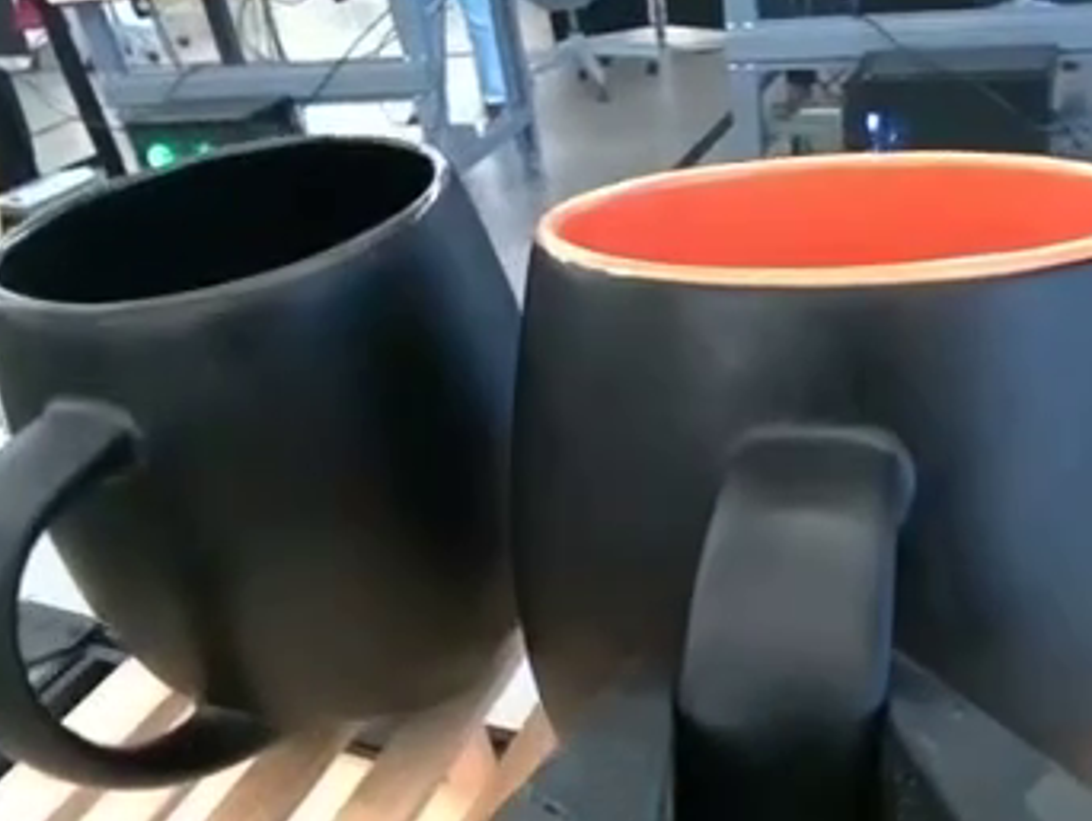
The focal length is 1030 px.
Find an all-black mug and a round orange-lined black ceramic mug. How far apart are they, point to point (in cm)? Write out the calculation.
All-black mug: pixel (253, 321), depth ≈ 16.3 cm
Round orange-lined black ceramic mug: pixel (857, 343), depth ≈ 10.4 cm
Difference across the image ≈ 8.5 cm
Depth difference = 16.3 − 10.4 = 5.9 cm
Total distance = √(difference across the image² + depth difference²) = √(8.5² + 5.9²) = 10.3 cm
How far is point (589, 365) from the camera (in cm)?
11.7
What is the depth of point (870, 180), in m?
0.168
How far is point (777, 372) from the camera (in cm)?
10.6
